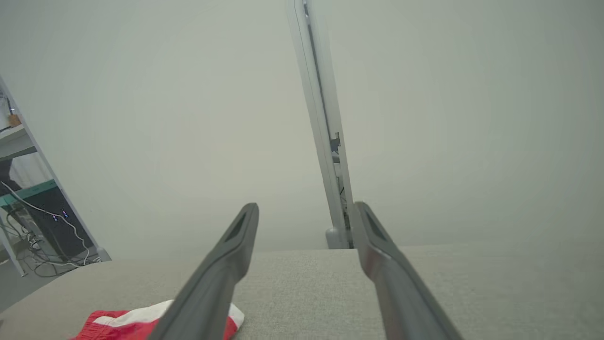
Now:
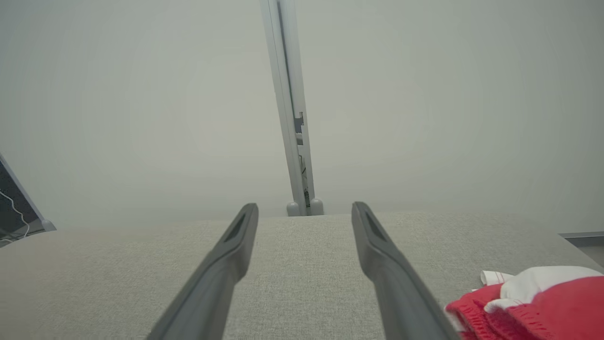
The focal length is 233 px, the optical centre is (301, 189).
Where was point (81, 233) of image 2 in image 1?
[123, 267]
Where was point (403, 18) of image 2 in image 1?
[447, 17]
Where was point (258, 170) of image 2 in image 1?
[294, 194]
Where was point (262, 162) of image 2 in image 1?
[298, 186]
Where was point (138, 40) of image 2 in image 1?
[174, 76]
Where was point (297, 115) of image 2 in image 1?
[333, 135]
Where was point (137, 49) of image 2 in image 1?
[173, 85]
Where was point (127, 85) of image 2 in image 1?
[166, 120]
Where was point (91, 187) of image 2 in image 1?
[138, 217]
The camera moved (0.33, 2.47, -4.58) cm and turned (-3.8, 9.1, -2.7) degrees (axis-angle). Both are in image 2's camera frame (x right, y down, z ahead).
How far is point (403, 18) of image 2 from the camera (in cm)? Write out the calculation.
Match in image 1: (447, 17)
Lens distortion: too large to triangulate
Estimated depth ~ 49.2 cm
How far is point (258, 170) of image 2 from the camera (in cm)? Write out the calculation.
Match in image 1: (294, 194)
Lens distortion: small
Corrected for the turn = (294, 194) rotated by (3.8, -9.1, 2.7) degrees = (257, 177)
Parallax in y = 177 - 170 = 7 px, too small to triangulate
Estimated depth ~ 68.5 cm
